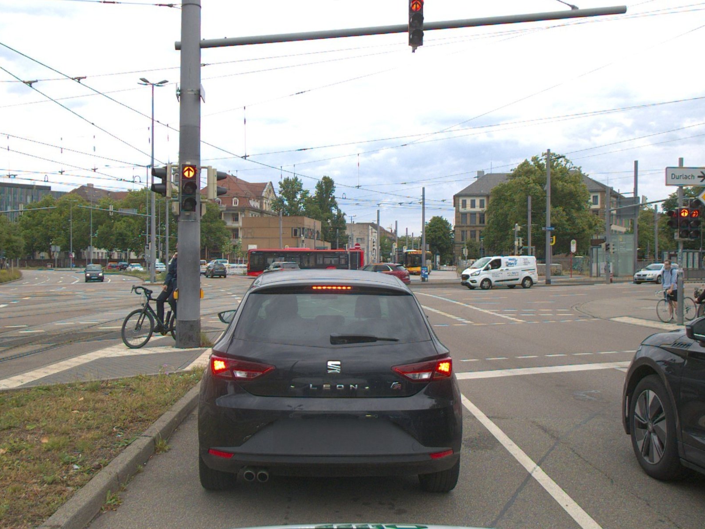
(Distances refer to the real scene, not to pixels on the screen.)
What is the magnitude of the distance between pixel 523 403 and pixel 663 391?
9.62ft

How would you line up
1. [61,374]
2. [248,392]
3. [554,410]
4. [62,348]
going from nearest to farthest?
[248,392], [554,410], [61,374], [62,348]

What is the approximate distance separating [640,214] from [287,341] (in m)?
53.1

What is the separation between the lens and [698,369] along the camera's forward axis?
4840 millimetres

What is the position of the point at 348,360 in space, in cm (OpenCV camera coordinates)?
(-2, 54, 420)

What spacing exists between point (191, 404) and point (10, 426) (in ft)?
5.56

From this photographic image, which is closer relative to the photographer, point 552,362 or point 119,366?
point 119,366

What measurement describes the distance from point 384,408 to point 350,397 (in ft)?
0.70

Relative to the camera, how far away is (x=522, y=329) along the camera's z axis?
18.3 meters

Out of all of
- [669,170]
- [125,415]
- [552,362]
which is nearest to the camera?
[125,415]

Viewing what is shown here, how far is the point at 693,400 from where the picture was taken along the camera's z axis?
4.83 m

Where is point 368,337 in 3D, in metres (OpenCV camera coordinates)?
(0.10, 0.42, 4.31)

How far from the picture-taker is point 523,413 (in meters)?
7.55

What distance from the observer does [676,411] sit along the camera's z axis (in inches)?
198

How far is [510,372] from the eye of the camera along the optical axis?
10.6 meters

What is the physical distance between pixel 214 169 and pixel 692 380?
9810 millimetres

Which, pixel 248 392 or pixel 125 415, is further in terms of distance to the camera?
pixel 125 415

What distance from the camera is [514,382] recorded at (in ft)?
31.6

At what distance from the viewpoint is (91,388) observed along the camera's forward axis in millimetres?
7937

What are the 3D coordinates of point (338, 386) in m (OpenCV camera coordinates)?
(-0.08, 0.68, 4.18)

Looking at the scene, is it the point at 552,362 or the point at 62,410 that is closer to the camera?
the point at 62,410

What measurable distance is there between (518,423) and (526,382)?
2.64 m

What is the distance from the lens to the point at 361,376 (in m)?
4.11
